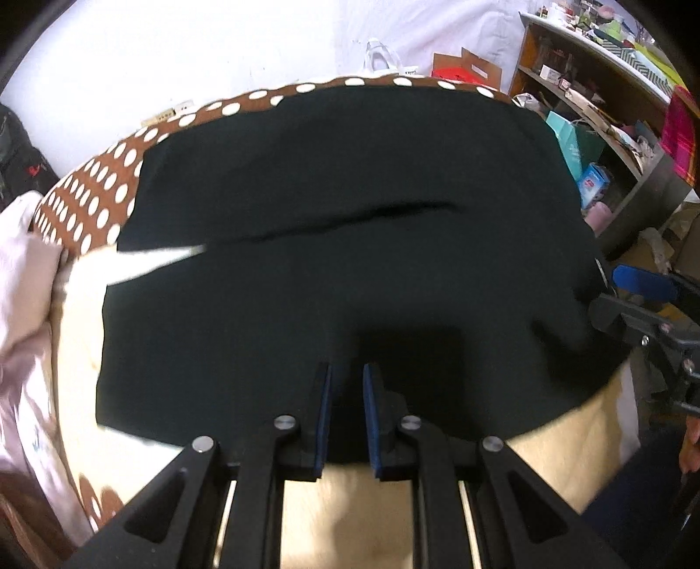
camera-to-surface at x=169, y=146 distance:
0.240 meters.
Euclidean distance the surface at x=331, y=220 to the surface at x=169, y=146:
0.247 meters.
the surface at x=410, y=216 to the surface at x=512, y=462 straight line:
0.191 meters.
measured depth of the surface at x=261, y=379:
0.161 meters.
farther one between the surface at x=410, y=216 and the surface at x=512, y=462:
The surface at x=410, y=216.
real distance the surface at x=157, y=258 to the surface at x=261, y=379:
0.168 meters.
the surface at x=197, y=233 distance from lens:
0.209 meters.
